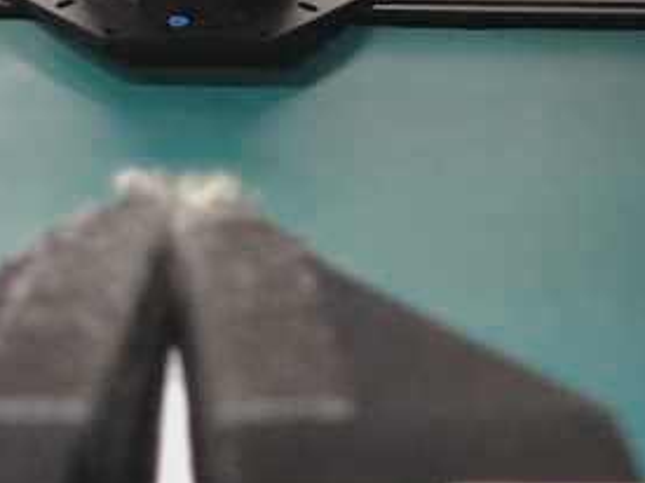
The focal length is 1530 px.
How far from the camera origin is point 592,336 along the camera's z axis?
0.597 meters

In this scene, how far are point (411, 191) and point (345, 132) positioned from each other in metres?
0.055

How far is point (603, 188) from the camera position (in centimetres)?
68.2

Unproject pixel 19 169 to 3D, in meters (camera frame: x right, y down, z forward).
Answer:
(-0.134, -0.032, 0.670)

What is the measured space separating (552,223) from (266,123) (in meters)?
0.143

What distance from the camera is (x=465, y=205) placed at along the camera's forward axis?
66.6 cm

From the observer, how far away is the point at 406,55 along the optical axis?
77.4 centimetres

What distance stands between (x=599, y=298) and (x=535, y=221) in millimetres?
56

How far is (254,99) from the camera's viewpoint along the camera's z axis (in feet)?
2.397

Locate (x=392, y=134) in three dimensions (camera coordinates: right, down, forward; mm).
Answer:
(33, -50, 711)

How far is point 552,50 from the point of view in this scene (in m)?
0.785

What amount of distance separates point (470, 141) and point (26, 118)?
207 mm

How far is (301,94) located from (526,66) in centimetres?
11.8

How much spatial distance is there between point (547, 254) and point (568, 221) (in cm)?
2.7

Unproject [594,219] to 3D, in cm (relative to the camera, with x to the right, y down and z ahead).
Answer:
(11.5, -1.0, 66.2)

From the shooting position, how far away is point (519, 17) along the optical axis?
2.635ft

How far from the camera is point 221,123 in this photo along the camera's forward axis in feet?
2.333

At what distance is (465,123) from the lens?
28.43 inches
